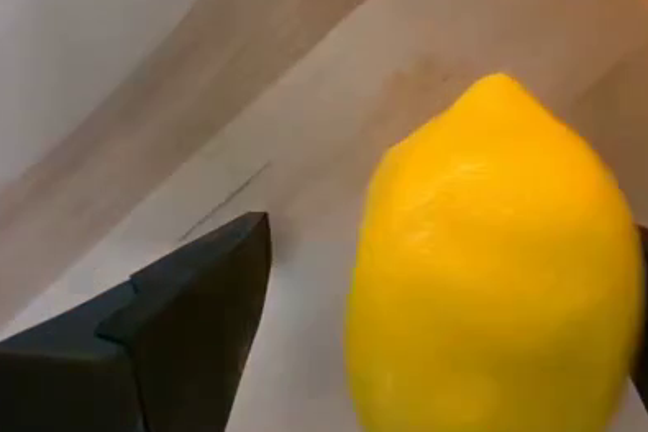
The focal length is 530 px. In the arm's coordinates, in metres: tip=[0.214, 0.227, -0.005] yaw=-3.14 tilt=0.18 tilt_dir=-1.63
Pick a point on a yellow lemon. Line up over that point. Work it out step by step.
Yellow lemon: pixel (497, 258)
Where the gripper would land: (434, 240)
Error right in the image ≈ 0.005 m
Error up in the image ≈ 0.010 m (measured in the arm's xy plane; from this camera angle, the point appears below the landing spot)
Image right, in the arm's axes = (cos(yaw), sin(yaw)) = (cos(-3.14), sin(-3.14)) = (-1.000, -0.002)
Image up, in the arm's axes = (-sin(yaw), cos(yaw)) = (0.002, -1.000)
Move = error right * image right + error up * image up = 0.005 * (-1.000, -0.002) + 0.010 * (0.002, -1.000) = (-0.005, -0.010) m
Goal = tip + move = (0.214, 0.227) + (-0.005, -0.010) = (0.209, 0.217) m
Distance to move = sqrt((-0.005)^2 + (-0.010)^2) = 0.011 m
Lined up already (within 0.02 m)? 0.011 < 0.02, so yes
